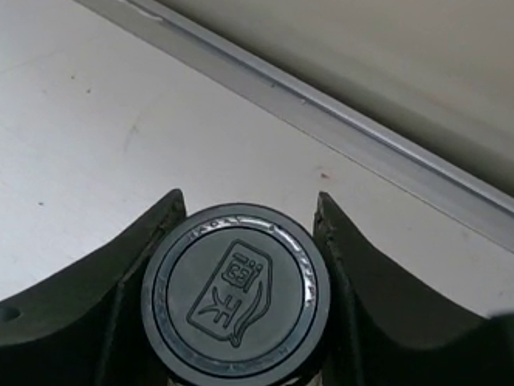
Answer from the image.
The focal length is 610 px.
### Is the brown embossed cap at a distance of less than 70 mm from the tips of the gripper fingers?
Yes.

